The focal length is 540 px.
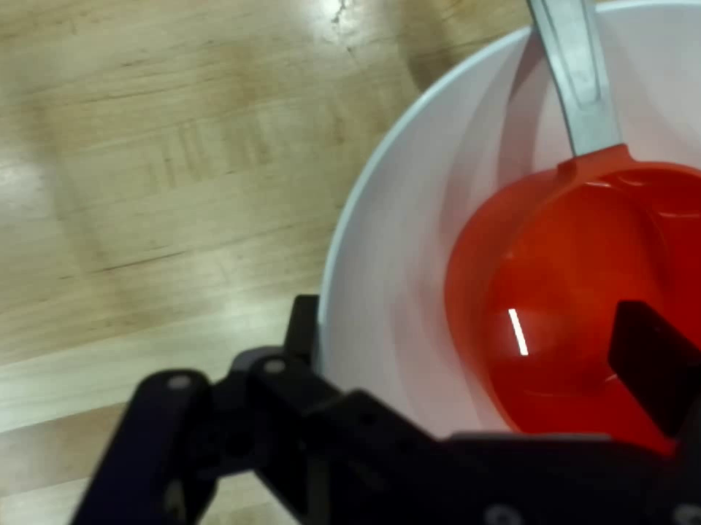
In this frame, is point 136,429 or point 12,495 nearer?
point 136,429

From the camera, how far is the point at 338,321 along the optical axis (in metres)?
0.15

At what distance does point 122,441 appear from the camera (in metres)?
0.09

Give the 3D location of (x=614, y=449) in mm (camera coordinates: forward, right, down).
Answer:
(93, 47, 33)

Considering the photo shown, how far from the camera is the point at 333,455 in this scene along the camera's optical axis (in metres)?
0.09

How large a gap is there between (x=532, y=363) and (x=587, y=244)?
1.92 inches

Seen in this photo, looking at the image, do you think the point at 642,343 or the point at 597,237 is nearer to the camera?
the point at 642,343

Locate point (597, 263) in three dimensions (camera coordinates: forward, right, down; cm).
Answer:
(19.4, 9.1, 0.0)

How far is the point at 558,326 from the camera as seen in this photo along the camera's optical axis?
0.653ft

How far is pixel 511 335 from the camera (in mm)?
200

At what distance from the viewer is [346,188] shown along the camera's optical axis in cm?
21.7

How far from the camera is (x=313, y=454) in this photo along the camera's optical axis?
0.10 metres

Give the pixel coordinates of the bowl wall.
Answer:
(379, 292)

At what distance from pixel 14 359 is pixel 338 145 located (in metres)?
0.16

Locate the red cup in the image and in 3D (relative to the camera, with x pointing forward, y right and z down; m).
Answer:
(561, 276), at (0.197, 0.079, 0.005)

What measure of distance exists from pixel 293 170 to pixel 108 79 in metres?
0.09

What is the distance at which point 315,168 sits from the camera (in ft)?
0.71

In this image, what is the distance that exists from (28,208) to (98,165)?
34mm
